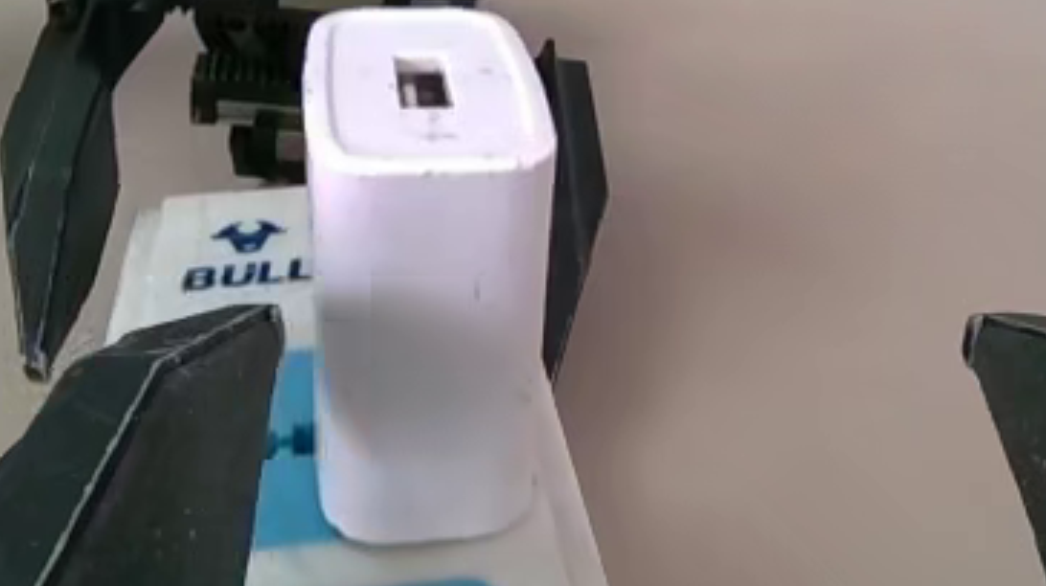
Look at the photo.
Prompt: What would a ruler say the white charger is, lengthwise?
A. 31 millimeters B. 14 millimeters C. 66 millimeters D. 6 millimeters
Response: C

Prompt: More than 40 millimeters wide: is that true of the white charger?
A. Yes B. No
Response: B

